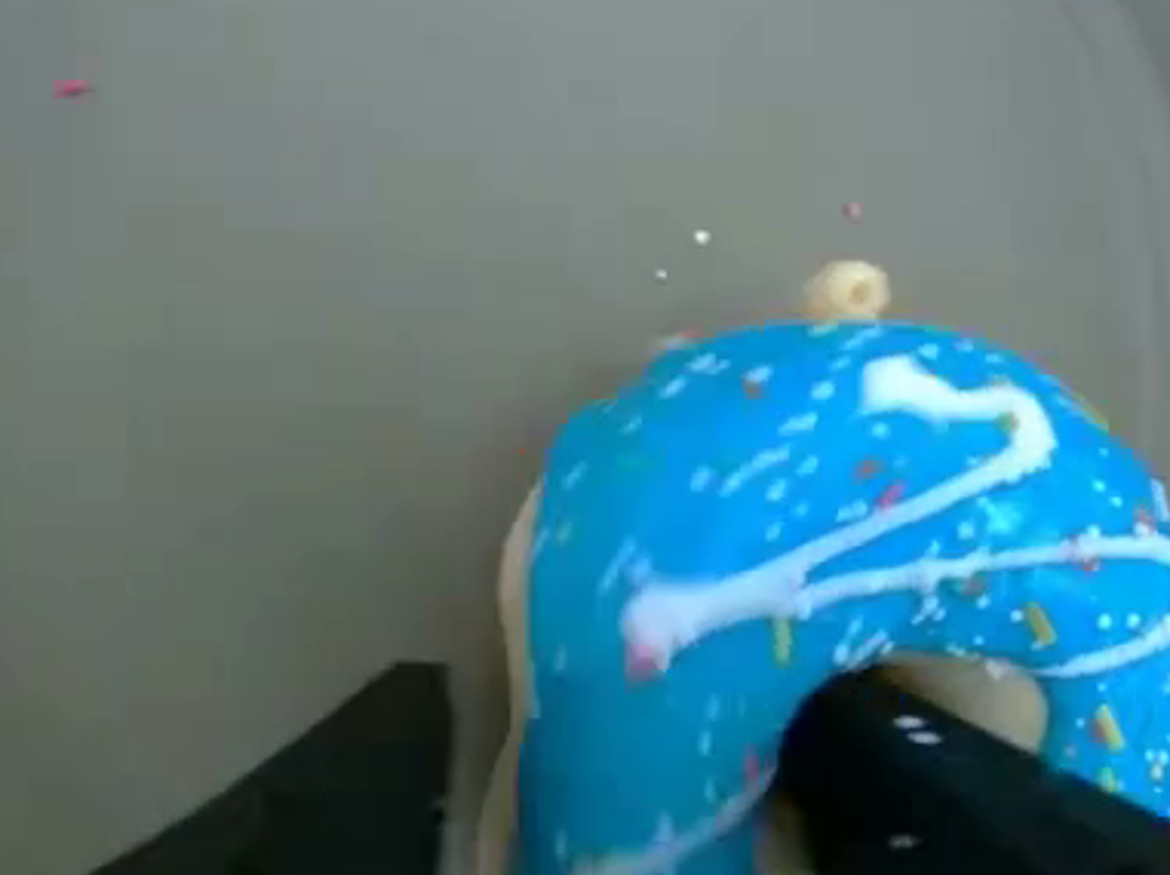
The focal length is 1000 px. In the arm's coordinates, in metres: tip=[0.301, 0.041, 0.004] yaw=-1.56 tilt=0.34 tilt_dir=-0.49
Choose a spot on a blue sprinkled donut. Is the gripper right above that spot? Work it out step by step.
Blue sprinkled donut: pixel (842, 495)
Going straight down, the gripper lands at: (621, 684)
Gap right in the picture ≈ 0.010 m
Gap up in the picture ≈ 0.022 m
Picture right, in the arm's axes = (cos(yaw), sin(yaw)) = (cos(-1.56), sin(-1.56)) = (0.011, -1.000)
Picture up, in the arm's axes = (-sin(yaw), cos(yaw)) = (1.000, 0.011)
Move = gap right × picture right + gap up × picture up = 0.010 × (0.011, -1.000) + 0.022 × (1.000, 0.011) = (0.022, -0.010) m
Target = tip + move = (0.301, 0.041) + (0.022, -0.010) = (0.323, 0.031) m
Distance to move = √(0.022² + (-0.010)²) = 0.024 m
Lined up (within 0.02 m)? 0.024 ≥ 0.02, so no
